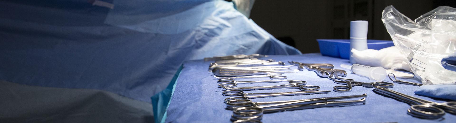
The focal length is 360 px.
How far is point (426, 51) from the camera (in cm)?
71.2
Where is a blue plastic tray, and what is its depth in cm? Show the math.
Location: (344, 47)
Endpoints: (320, 49), (394, 44)
Apparent span = √((394 − 320)² + (49 − 44)²) = 74 px
Physical span ≈ 24.0 cm
Distance = focal length × physical span / apparent span = 360 × 24.0 / 74 = 116.8 cm
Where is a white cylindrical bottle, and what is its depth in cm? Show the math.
Location: (358, 36)
Endpoints: (354, 63), (360, 20)
Apparent span = √((360 − 354)² + (63 − 20)²) = 43 px
Physical span ≈ 11.8 cm
Distance = focal length × physical span / apparent span = 360 × 11.8 / 43 = 98.8 cm
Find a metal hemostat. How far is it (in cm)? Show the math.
Location: (265, 94)
Endpoints: (222, 94), (330, 91)
Apparent span = √((330 − 222)² + (94 − 91)²) = 108 px
Physical span ≈ 18.9 cm
Distance = focal length × physical span / apparent span = 360 × 18.9 / 108 = 63.0 cm
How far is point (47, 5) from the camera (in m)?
1.221
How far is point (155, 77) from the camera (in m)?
1.284
